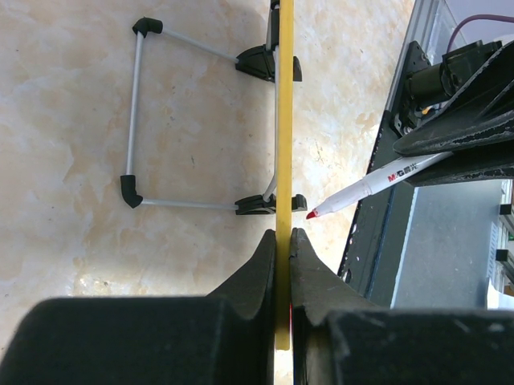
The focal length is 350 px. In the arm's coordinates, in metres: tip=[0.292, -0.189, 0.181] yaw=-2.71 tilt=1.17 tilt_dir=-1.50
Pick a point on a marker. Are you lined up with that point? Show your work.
Marker: at (403, 168)
Going straight down, the gripper lands at: (149, 244)
Error right in the image ≈ 0.048 m
Error up in the image ≈ 0.033 m
Image right, in the arm's axes = (cos(yaw), sin(yaw)) = (cos(-2.71), sin(-2.71)) = (-0.908, -0.418)
Image up, in the arm's axes = (-sin(yaw), cos(yaw)) = (0.418, -0.908)
Move = error right × image right + error up × image up = 0.048 × (-0.908, -0.418) + 0.033 × (0.418, -0.908) = (-0.030, -0.050) m
Goal = tip + move = (0.292, -0.189) + (-0.030, -0.050) = (0.262, -0.239) m
Length of the move = √((-0.030)² + (-0.050)²) = 0.058 m
Lined up (within 0.02 m)? 0.058 ≥ 0.02, so no
